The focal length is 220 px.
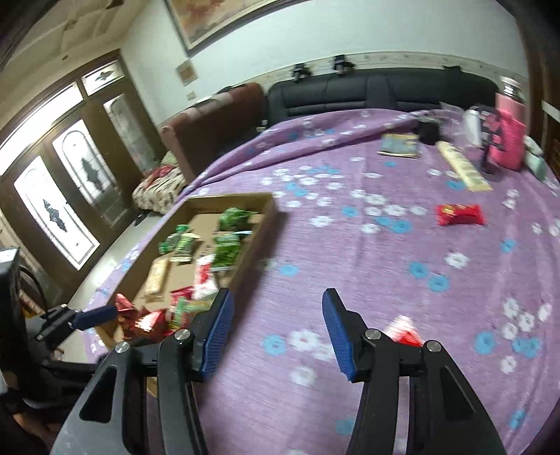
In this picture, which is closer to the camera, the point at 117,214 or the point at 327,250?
the point at 327,250

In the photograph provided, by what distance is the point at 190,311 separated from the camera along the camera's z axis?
0.704 feet

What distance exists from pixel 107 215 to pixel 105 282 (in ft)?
9.25

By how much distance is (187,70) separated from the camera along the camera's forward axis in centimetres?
172.7

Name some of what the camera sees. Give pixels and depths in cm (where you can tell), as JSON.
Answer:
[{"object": "small booklet", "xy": [401, 145], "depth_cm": 35.9}, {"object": "pink bag", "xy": [507, 143]}, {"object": "red packet", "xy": [460, 214], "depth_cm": 19.5}, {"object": "long pale packet", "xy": [463, 172]}]

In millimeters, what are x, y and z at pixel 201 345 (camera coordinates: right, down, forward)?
(-29, 42, 72)

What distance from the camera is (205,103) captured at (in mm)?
1227

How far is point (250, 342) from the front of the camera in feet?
0.64

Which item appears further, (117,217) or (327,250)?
(117,217)

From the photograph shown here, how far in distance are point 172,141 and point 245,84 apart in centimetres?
84.3

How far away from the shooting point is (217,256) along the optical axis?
0.26 meters

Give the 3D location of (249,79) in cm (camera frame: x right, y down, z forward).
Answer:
(-26.1, -144.5, 158.8)

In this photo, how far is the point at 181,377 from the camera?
5.3cm

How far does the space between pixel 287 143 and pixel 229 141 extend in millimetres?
1154

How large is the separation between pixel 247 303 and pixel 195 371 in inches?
6.70

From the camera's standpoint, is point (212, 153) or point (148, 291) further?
point (212, 153)

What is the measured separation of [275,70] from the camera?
1416 mm

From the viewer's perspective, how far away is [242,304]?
232 millimetres
